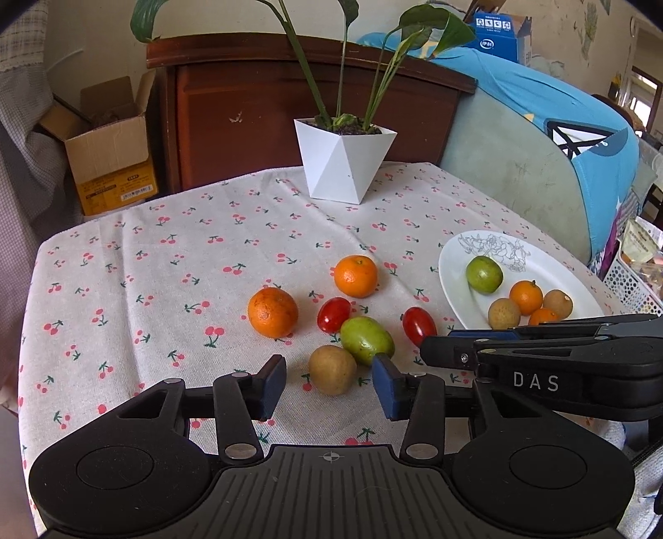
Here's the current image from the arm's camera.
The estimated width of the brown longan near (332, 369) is 26mm.
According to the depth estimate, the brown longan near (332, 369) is 158mm from the camera.
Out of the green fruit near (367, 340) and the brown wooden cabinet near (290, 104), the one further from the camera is the brown wooden cabinet.
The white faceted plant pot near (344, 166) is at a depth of 304mm.
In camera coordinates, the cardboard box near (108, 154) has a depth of 316mm.
